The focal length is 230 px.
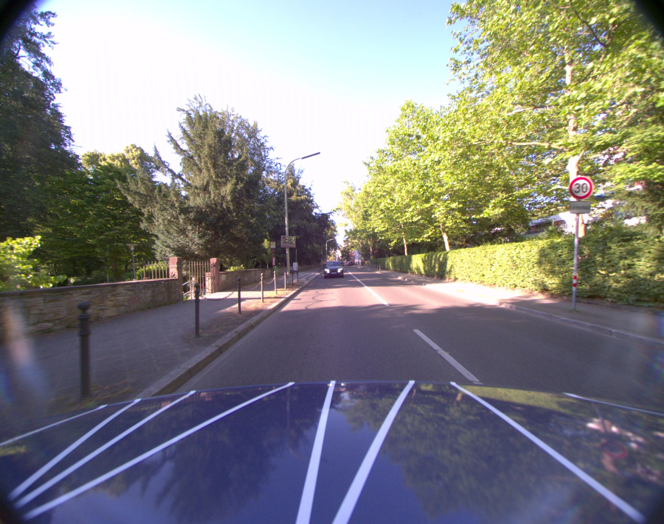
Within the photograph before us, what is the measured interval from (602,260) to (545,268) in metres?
1.83

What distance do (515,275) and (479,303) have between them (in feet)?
7.81

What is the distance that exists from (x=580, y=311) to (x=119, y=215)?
26.2 metres

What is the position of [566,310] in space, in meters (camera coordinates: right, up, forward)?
(6.66, -1.33, 6.67)

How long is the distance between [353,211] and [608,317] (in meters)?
57.6

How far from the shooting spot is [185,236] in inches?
468

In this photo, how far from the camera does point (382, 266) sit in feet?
125

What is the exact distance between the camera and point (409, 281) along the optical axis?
57.5 feet

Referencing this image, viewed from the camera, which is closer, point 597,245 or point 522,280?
point 597,245

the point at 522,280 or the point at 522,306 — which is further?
the point at 522,280

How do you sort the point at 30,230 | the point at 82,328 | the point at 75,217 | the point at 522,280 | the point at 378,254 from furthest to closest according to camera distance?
1. the point at 378,254
2. the point at 75,217
3. the point at 30,230
4. the point at 522,280
5. the point at 82,328

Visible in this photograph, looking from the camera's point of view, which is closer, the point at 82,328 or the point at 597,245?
the point at 82,328

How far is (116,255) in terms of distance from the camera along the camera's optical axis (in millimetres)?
18740

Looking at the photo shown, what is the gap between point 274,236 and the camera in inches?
1602

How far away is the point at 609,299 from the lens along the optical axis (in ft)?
20.8

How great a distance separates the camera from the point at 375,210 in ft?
117

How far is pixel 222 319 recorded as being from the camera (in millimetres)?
6513

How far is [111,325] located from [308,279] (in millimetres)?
14824

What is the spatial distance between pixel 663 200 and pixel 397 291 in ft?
28.5

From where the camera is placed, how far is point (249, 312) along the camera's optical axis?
289 inches

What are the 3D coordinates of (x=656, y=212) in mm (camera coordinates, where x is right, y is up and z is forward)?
(9242, 1496, 6670)

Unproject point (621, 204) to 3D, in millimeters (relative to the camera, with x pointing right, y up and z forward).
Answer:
(8932, 1872, 7237)

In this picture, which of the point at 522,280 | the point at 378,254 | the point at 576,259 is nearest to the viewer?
the point at 576,259
